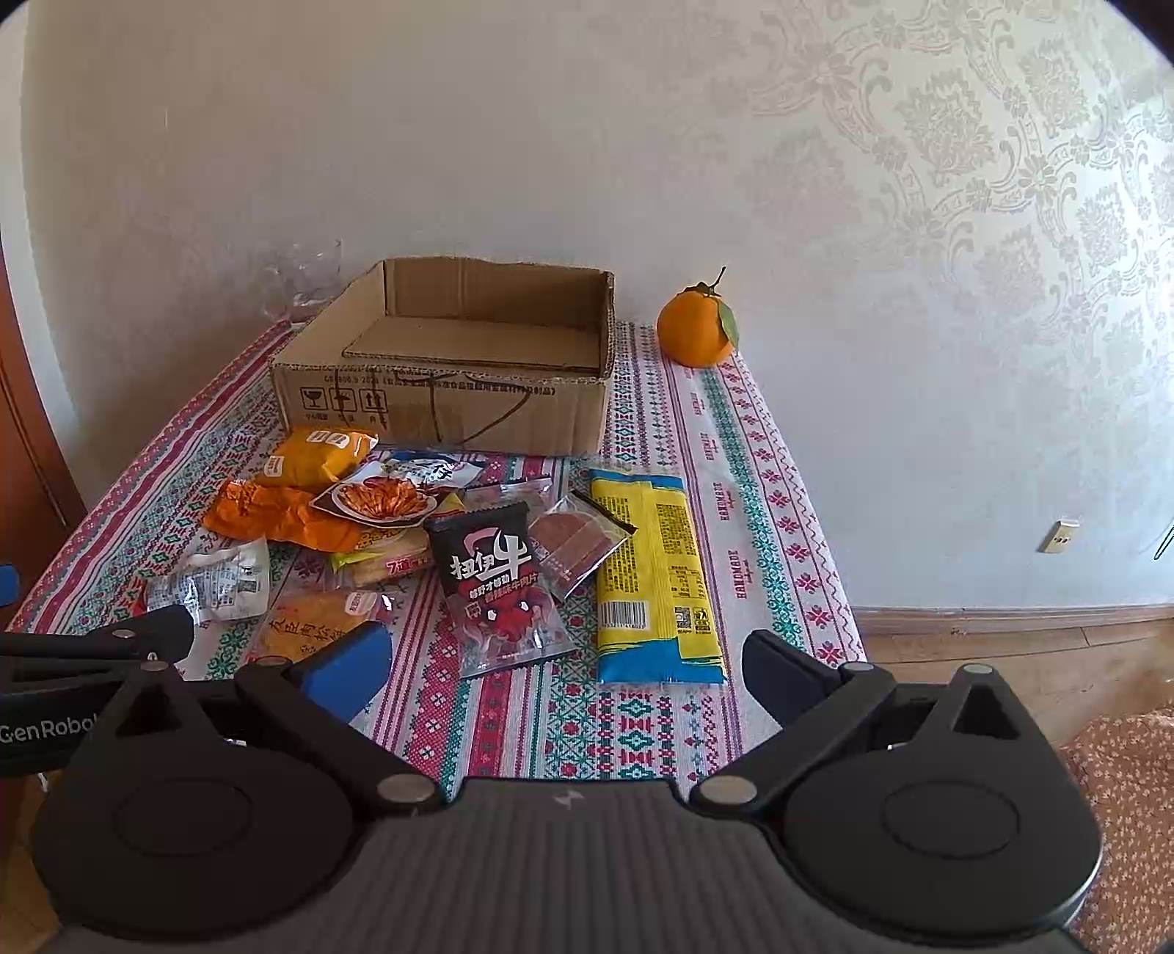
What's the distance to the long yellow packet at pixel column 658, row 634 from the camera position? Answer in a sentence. The long yellow packet at pixel column 658, row 634 has a depth from the camera of 276 mm.
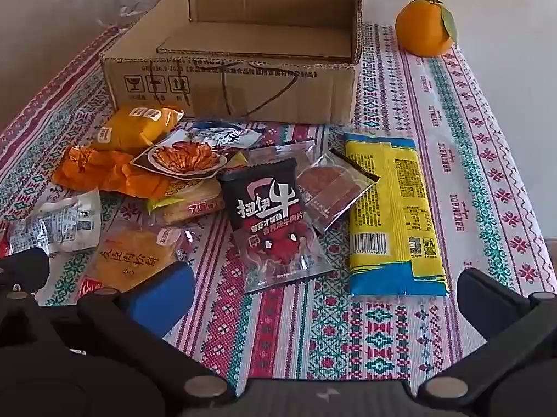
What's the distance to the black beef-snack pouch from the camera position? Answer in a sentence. The black beef-snack pouch has a depth from the camera of 259 mm.
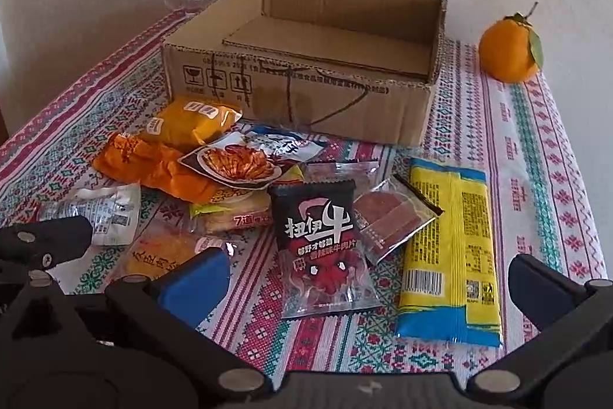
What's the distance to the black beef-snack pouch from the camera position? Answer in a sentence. The black beef-snack pouch has a depth from the camera of 250 mm.
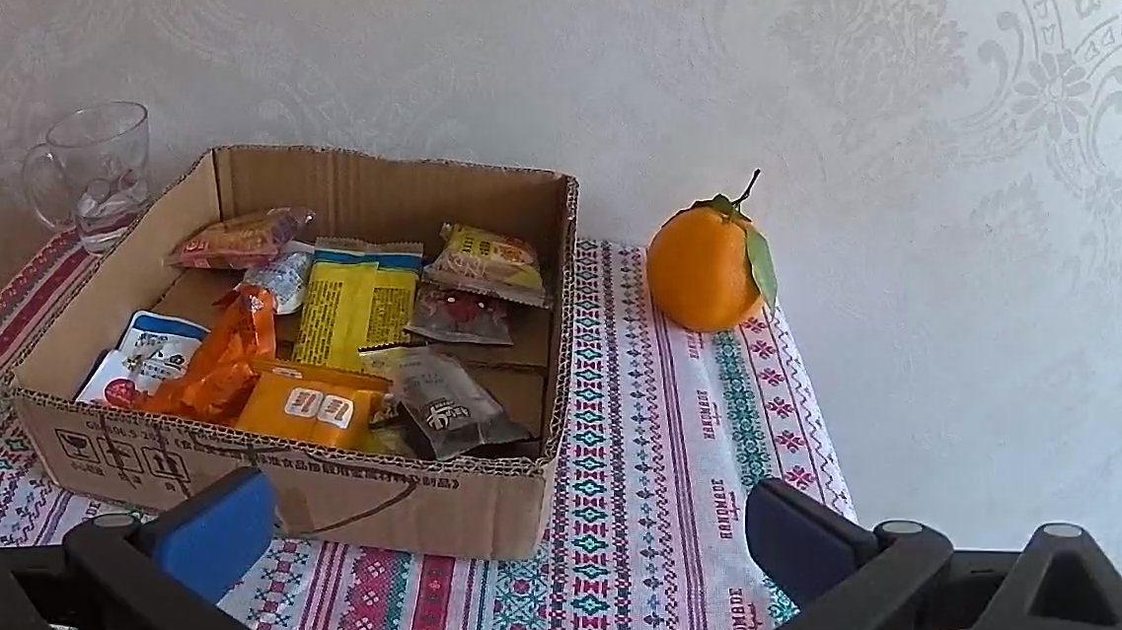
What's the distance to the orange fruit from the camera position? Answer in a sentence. The orange fruit has a depth from the camera of 444 mm.
